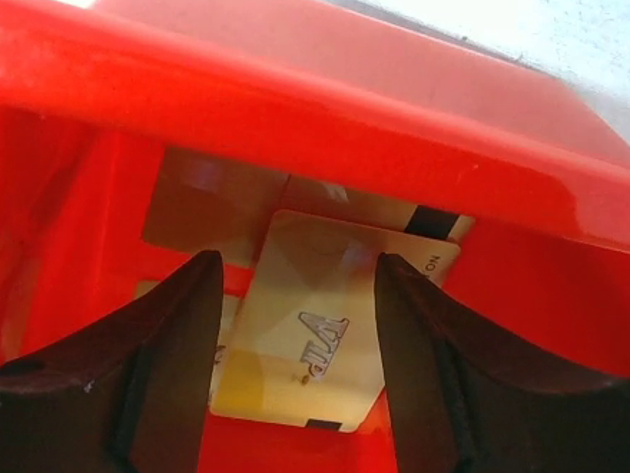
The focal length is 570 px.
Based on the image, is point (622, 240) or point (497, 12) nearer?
point (622, 240)

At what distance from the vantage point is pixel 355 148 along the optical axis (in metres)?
0.066

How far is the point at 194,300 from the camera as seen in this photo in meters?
0.111

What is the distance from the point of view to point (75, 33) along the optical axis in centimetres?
5.7

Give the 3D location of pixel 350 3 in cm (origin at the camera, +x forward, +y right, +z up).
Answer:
(15.5, 1.0, 6.6)

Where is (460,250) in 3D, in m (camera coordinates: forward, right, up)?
(0.156, 0.040, -0.004)

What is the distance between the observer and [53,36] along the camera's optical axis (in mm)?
58

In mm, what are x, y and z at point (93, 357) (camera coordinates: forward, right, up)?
(78, -30, -17)

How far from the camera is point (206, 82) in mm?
60

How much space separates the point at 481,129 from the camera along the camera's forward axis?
0.224ft

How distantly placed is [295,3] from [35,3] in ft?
0.252

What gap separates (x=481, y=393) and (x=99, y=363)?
0.049 meters

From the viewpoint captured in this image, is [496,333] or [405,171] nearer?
[405,171]

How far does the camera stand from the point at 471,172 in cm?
6.9

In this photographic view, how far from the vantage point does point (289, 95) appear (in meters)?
0.061

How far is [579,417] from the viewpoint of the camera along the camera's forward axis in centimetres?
4.7

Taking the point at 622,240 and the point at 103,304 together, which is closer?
the point at 622,240

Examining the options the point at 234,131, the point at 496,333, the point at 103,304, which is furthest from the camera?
the point at 103,304

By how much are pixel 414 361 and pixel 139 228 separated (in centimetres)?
9.2

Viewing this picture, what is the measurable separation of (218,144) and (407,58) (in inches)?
2.41

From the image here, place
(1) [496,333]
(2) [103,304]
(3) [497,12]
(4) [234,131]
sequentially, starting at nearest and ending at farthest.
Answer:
1. (4) [234,131]
2. (1) [496,333]
3. (3) [497,12]
4. (2) [103,304]

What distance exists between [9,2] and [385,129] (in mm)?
44
